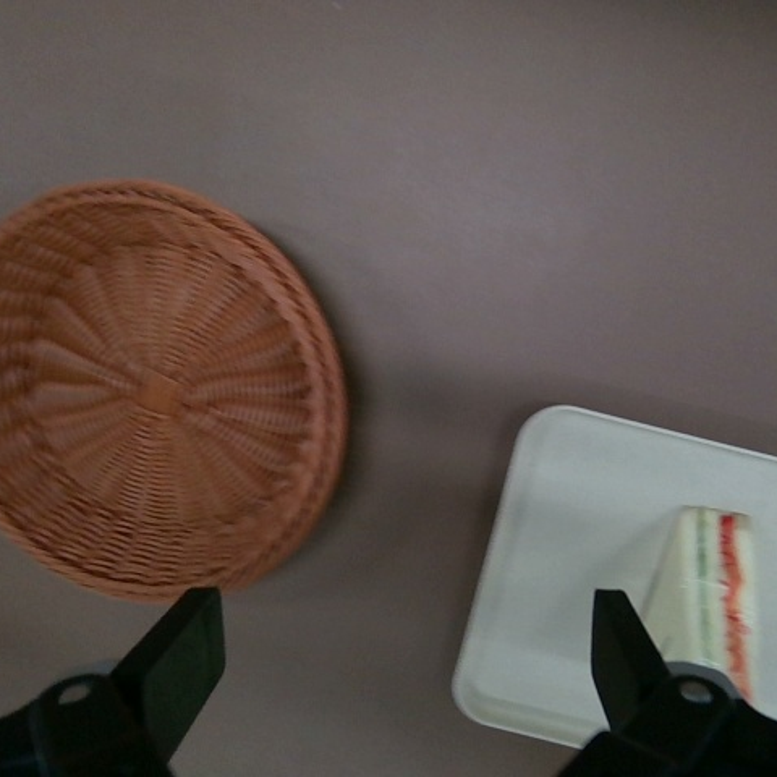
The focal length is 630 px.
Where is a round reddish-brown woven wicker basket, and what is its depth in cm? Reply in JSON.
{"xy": [143, 387], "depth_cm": 46.3}
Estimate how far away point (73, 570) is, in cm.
45.0
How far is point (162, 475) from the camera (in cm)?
47.4
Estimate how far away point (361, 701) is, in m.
0.511
